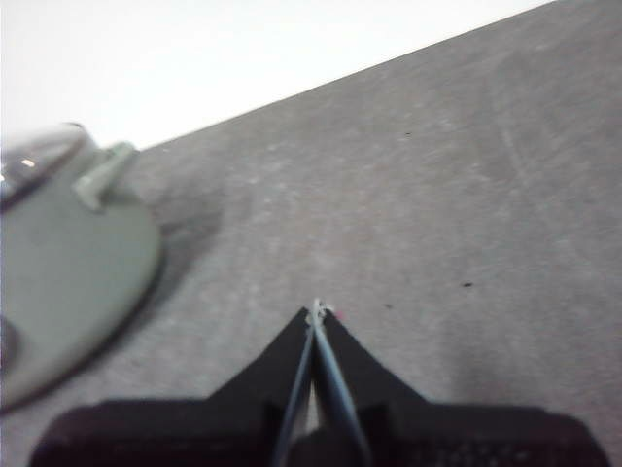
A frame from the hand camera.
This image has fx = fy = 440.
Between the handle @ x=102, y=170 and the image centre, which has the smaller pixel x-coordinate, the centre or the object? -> the object
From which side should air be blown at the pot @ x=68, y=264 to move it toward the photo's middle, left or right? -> left
